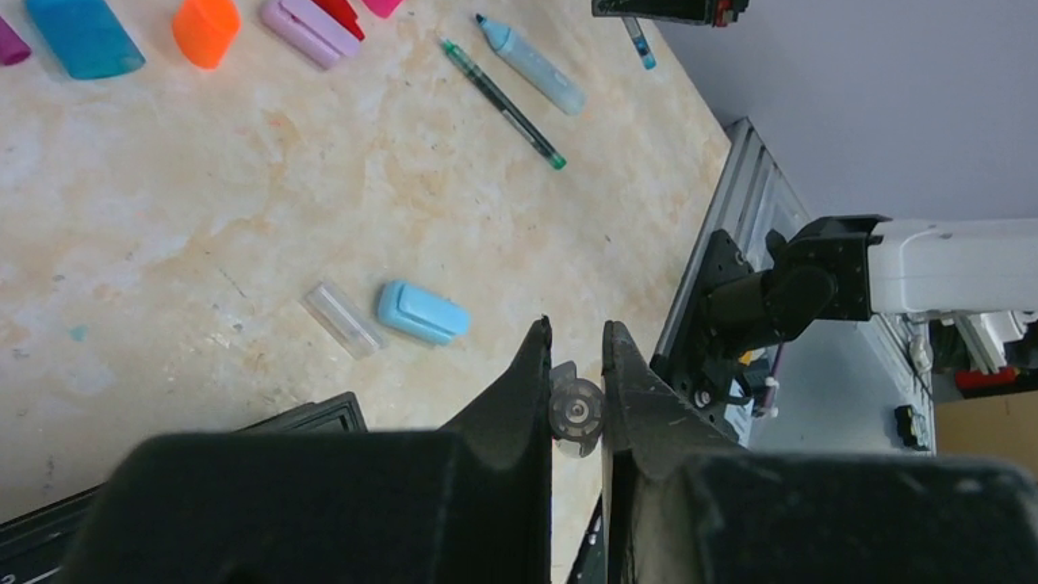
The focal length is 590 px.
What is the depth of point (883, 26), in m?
0.606
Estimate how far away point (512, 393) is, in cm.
9.7
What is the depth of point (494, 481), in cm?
4.5
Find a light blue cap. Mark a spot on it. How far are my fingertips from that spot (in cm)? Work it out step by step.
Where the fingertips would meet: pixel (583, 335), depth ≈ 14.9 cm
Light blue cap: pixel (422, 312), depth ≈ 29.3 cm
Ahead = object depth - fingertip depth = 29.3 - 14.9 = 14.4 cm
Right of the fingertips ≈ -8.0 cm
Down from the fingertips ≈ 0.7 cm
Total distance = √(ahead² + right² + down²) = √(14.4² + (-8.0)² + 0.7²) = 16.5 cm
